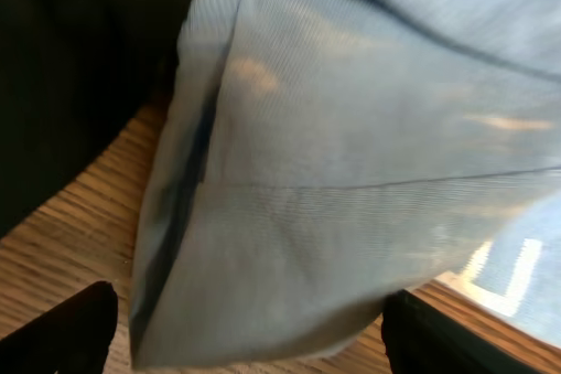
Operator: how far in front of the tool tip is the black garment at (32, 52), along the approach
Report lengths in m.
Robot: 0.018 m
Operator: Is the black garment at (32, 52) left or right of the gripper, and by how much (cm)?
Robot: 5.2 cm to the left
